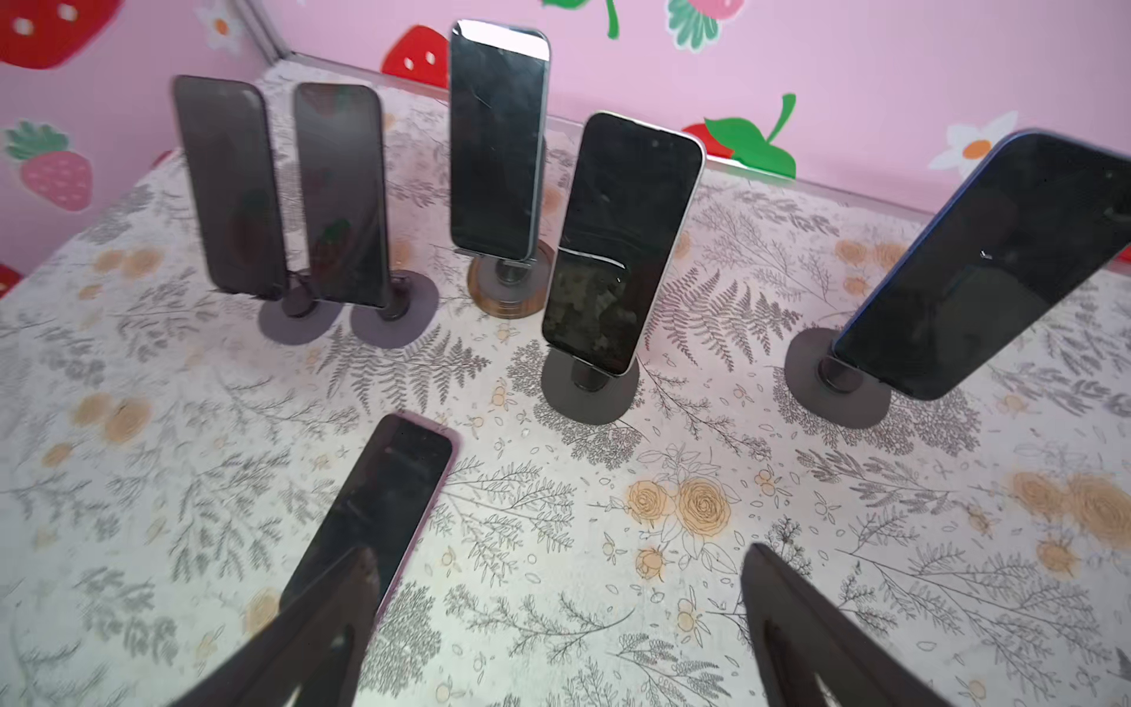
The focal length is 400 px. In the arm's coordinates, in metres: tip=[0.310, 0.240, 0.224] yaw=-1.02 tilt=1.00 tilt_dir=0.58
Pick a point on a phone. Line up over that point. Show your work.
Phone: at (638, 170)
Spot straight below the gripper: (568, 584)
Gap right in the picture: about 0.046 m
Gap up in the picture: about 0.183 m
Picture right, in the arm's axes = (cos(yaw), sin(yaw)) = (cos(-1.02), sin(-1.02)) = (0.523, -0.852)
Picture up, in the arm's axes = (-sin(yaw), cos(yaw)) = (0.852, 0.523)
Move = gap right * picture right + gap up * picture up = 0.046 * (0.523, -0.852) + 0.183 * (0.852, 0.523) = (0.180, 0.057) m
Goal = tip + move = (0.310, 0.240) + (0.180, 0.057) = (0.490, 0.297) m
Length of the move = sqrt(0.180^2 + 0.057^2) = 0.189 m
Lined up to begin with (within 0.02 m)? 0.189 >= 0.02, so no
